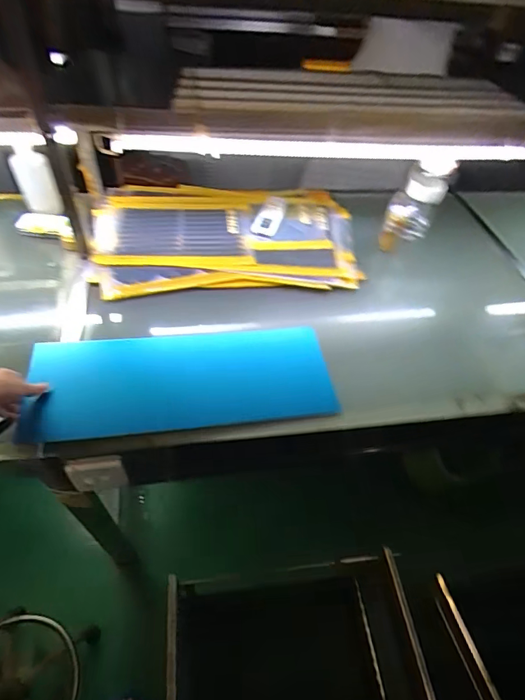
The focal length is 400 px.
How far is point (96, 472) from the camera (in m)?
0.68
